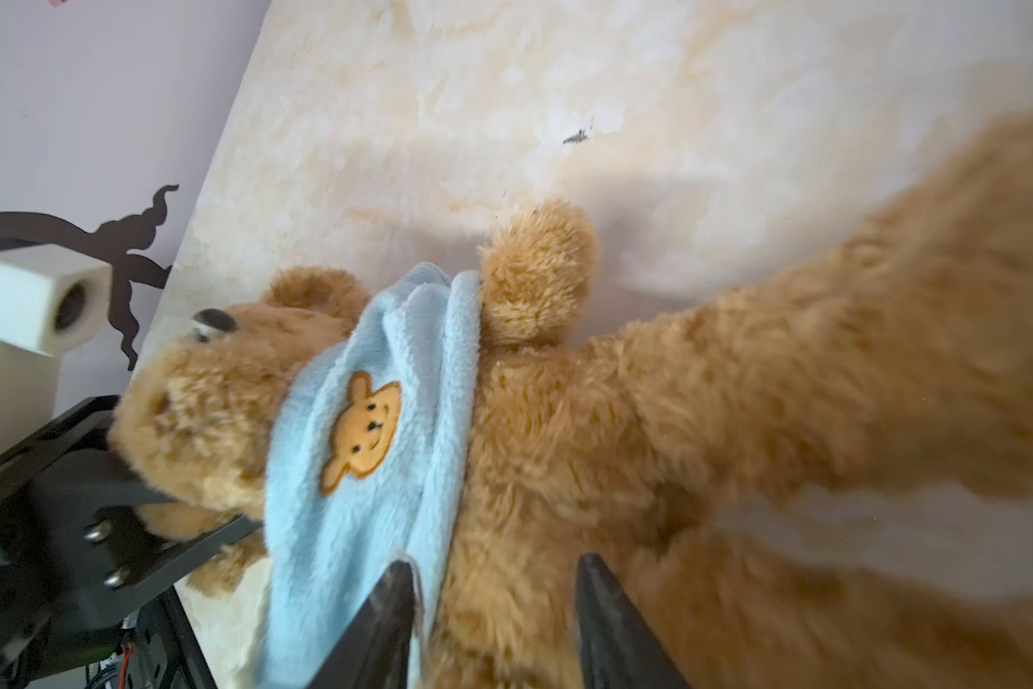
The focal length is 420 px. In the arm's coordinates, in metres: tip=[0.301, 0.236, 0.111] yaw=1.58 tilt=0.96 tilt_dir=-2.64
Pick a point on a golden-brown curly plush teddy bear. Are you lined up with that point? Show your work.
Golden-brown curly plush teddy bear: pixel (557, 470)
Going straight down, the gripper lands at: (539, 562)
Offset right in the picture ≈ 0.006 m
Offset up in the picture ≈ 0.023 m
Picture right, in the arm's axes = (cos(yaw), sin(yaw)) = (cos(1.58), sin(1.58)) = (-0.009, 1.000)
Picture up, in the arm's axes = (-sin(yaw), cos(yaw)) = (-1.000, -0.009)
Move = offset right * picture right + offset up * picture up = 0.006 * (-0.009, 1.000) + 0.023 * (-1.000, -0.009) = (-0.023, 0.006) m
New position = tip + move = (0.301, 0.236) + (-0.023, 0.006) = (0.278, 0.242) m
Length of the move = sqrt((-0.023)^2 + 0.006^2) = 0.024 m
Lined up (within 0.02 m)? 0.024 >= 0.02, so no
